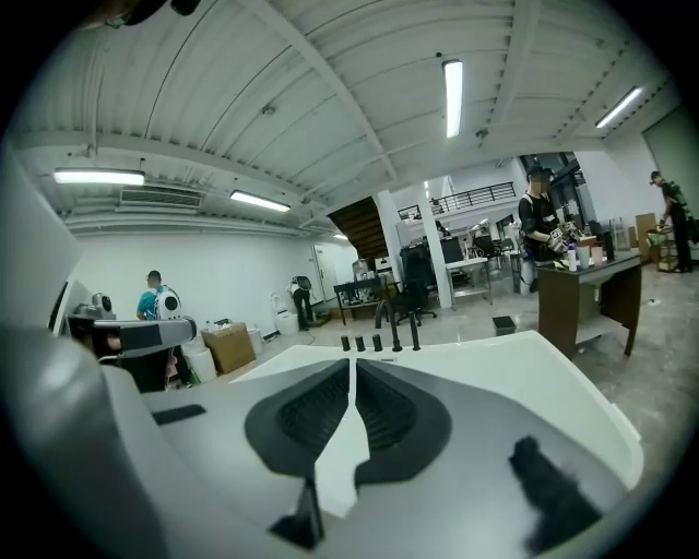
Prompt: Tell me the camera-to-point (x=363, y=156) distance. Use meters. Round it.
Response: Along the camera's viewing axis, point (x=363, y=156) is 2.5 meters out.

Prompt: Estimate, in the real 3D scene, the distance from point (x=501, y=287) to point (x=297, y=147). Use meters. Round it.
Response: Measured in 3D, the distance from point (x=501, y=287) to point (x=297, y=147) is 4.8 meters.

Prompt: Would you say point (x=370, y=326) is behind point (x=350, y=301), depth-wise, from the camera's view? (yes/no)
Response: No.

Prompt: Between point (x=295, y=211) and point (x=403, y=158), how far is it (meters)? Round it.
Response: Taking depth into account, point (x=403, y=158) and point (x=295, y=211) are 2.8 meters apart.

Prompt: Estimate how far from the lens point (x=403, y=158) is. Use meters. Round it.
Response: Measured from the camera, point (x=403, y=158) is 2.7 meters away.

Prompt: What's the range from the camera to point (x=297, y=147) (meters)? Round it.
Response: In camera coordinates, point (x=297, y=147) has a depth of 2.0 meters.

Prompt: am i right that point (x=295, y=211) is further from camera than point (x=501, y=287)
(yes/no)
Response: Yes.

